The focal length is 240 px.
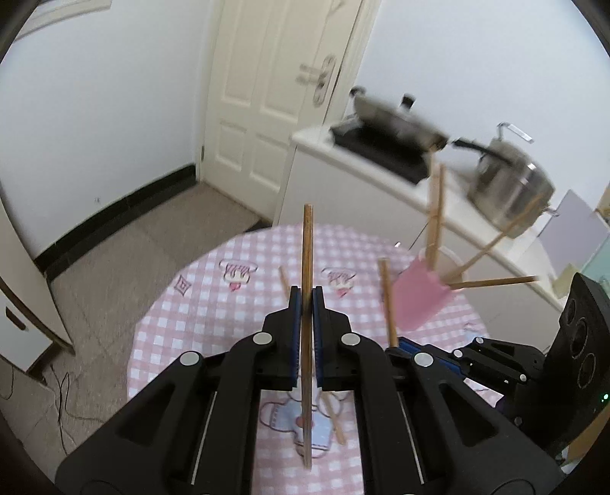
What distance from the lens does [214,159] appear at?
146.5 centimetres

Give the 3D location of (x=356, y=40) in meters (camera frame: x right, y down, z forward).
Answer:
(0.202, -0.795, 0.706)

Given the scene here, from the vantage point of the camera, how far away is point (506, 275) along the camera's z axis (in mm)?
441

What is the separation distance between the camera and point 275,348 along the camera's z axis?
8.0cm

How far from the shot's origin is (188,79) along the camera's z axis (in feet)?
3.565

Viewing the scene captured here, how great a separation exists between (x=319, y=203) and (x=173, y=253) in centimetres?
90.4

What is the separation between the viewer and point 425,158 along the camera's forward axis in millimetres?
634

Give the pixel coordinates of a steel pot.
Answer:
[511,187]

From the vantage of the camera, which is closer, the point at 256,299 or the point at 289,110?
the point at 256,299

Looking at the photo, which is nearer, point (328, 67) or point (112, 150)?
point (328, 67)

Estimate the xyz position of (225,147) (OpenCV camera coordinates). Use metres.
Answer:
(-0.510, -0.554, 1.359)

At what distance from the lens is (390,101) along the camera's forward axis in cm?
80.2

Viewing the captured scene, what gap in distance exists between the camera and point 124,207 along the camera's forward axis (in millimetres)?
1166

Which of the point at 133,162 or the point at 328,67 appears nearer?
the point at 328,67

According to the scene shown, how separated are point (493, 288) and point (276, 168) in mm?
1148

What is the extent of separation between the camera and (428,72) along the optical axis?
0.658 metres

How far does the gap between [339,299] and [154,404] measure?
297 mm

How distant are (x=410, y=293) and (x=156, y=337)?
0.315 m
